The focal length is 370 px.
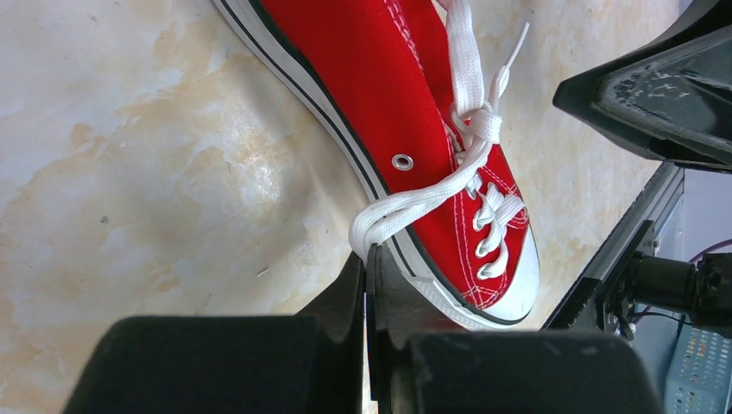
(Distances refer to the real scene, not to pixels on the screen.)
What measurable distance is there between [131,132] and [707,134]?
0.732ft

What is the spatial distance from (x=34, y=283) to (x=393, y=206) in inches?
4.40

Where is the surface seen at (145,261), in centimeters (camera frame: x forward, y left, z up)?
(12.3, 7.6, -1.8)

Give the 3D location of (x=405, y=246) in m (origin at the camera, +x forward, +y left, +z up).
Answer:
(0.173, -0.015, -0.018)

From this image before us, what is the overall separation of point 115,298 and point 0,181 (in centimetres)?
4.5

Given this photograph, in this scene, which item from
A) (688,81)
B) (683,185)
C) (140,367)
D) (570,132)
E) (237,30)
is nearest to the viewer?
(140,367)

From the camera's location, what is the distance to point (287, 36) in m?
0.12

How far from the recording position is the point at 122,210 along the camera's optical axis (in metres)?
0.12

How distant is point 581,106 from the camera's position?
18.7 cm

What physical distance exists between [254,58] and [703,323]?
1.693 ft

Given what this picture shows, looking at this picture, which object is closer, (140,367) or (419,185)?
(140,367)

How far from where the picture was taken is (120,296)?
12.0 centimetres

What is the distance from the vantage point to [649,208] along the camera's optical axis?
1.778 ft

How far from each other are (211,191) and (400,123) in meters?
0.07

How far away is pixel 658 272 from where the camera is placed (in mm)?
446

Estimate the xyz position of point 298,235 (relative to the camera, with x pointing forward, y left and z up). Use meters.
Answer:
(0.161, 0.032, -0.012)

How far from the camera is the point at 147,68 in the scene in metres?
0.12

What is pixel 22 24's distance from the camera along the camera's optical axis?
0.10m

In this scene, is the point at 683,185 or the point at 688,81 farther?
the point at 683,185

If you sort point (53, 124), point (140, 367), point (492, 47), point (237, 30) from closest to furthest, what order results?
point (140, 367) → point (53, 124) → point (237, 30) → point (492, 47)

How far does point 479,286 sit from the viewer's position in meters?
0.18

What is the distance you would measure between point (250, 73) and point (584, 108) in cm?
16.1
